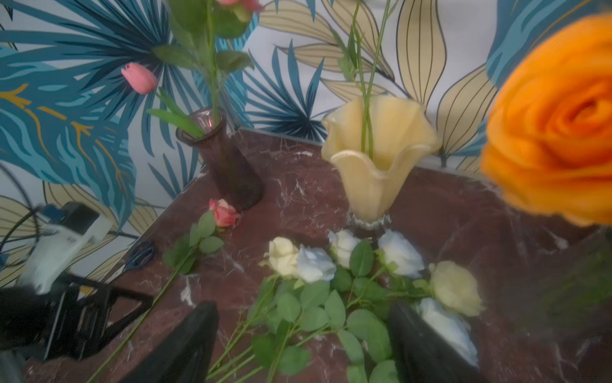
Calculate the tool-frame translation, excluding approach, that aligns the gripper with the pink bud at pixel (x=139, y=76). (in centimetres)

Jog 25.9 centimetres left and 8.4 centimetres up.

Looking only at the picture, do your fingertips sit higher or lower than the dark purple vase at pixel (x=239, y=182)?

In the picture, the fingertips appear lower than the dark purple vase at pixel (x=239, y=182).

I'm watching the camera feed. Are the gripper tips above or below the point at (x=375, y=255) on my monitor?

In the image, the gripper tips are below the point at (x=375, y=255).

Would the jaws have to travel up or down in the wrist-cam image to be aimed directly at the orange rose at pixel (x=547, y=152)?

Move up in the image.

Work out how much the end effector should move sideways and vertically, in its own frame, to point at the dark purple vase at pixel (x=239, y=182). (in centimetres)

Move 14.3 centimetres left and 12.0 centimetres down.

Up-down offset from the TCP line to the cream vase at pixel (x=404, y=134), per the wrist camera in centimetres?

Move 1.4 centimetres up.

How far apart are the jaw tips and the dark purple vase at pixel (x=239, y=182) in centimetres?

It measures 42.3 centimetres.

